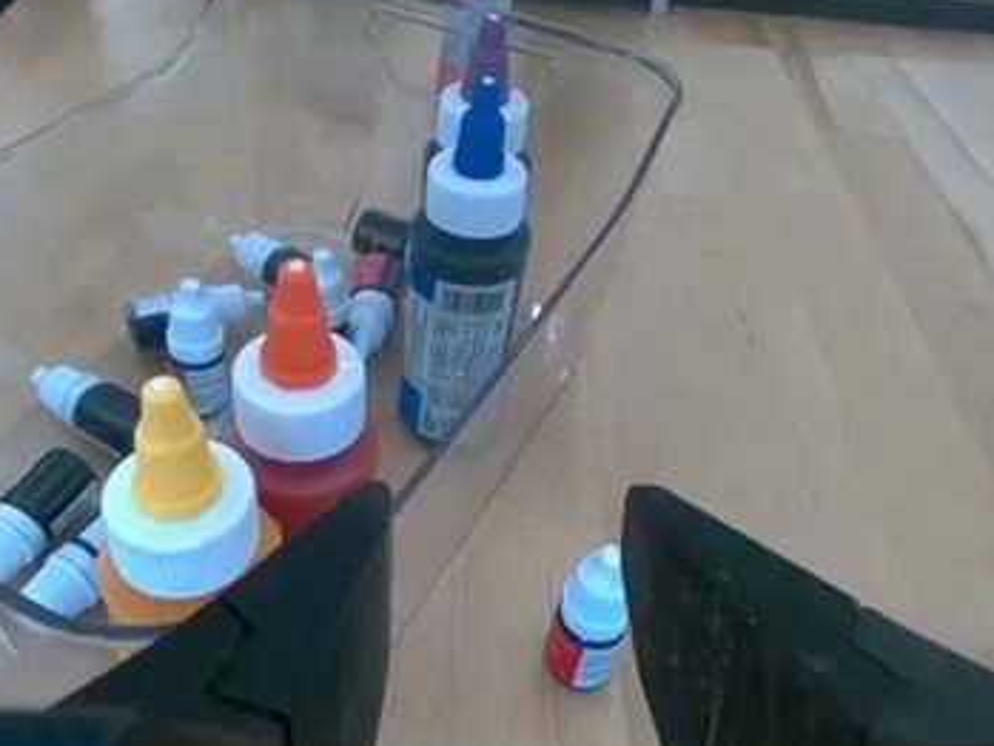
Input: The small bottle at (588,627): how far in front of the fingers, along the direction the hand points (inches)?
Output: About 3.8 inches
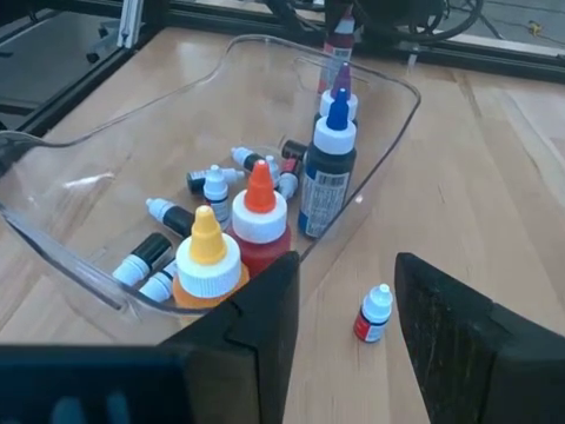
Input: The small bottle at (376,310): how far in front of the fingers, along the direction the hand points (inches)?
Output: About 3.8 inches
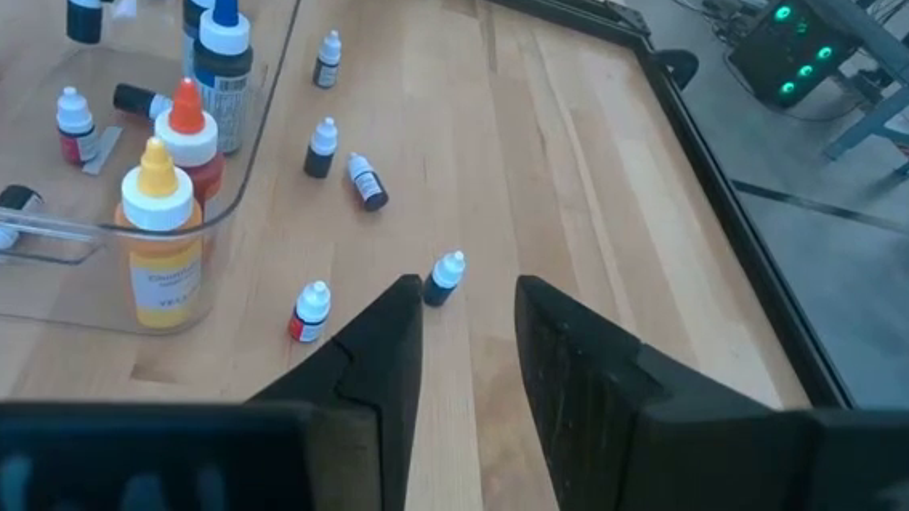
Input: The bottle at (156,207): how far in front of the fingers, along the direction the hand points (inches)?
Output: About 3.8 inches
